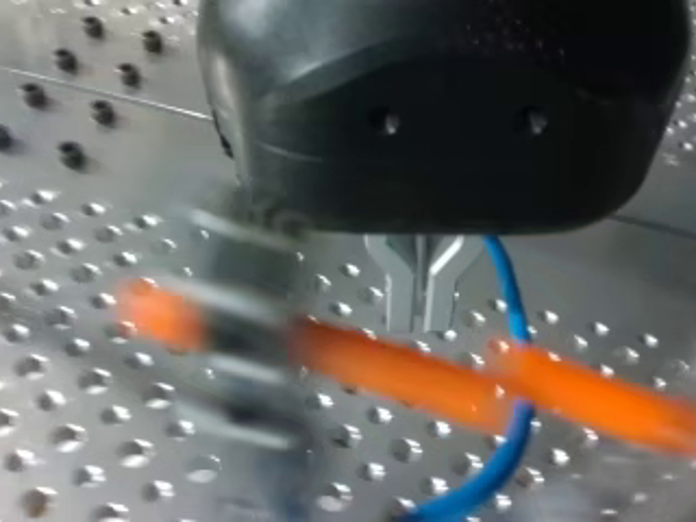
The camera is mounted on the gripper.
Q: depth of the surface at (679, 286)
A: Approximately 27.8 cm
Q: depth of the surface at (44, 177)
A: Approximately 26.5 cm
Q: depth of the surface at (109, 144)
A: Approximately 28.4 cm
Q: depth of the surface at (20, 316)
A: Approximately 22.3 cm
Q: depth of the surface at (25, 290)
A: Approximately 23.0 cm
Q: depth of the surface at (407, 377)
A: Approximately 22.8 cm
